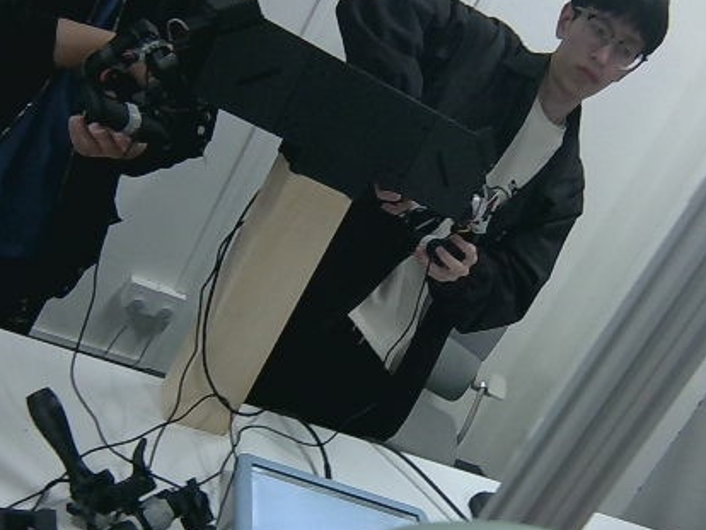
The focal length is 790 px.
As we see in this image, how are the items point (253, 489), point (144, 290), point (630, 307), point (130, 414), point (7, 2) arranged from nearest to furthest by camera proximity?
point (630, 307) → point (253, 489) → point (130, 414) → point (7, 2) → point (144, 290)

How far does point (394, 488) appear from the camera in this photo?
124.3 cm

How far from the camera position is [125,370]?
1.196 meters

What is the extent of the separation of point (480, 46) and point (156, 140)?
1.875 ft

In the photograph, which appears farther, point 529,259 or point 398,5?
point 529,259

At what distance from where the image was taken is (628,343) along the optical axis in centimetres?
48.7

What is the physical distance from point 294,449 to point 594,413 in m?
0.762

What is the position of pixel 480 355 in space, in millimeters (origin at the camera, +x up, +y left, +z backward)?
(-298, -418, -2584)

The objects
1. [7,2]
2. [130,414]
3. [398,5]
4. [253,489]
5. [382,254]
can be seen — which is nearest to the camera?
[253,489]

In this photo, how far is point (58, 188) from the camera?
52.83 inches

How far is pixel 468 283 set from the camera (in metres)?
1.323

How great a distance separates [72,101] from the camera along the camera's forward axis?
1.295 metres

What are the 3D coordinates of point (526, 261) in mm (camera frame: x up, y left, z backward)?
(6, -318, -1439)

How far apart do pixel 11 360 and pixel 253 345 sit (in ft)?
1.033

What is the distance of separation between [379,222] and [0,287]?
25.44 inches

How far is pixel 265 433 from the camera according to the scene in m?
1.209

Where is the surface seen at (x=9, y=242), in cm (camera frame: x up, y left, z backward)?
(3.6, 56.2, -134.4)

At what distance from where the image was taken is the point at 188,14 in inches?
51.15

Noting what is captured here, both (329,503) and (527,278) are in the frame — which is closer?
(329,503)

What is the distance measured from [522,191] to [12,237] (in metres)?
0.879

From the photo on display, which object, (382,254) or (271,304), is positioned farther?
(382,254)

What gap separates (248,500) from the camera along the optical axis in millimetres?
995

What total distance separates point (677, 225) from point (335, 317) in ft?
3.186
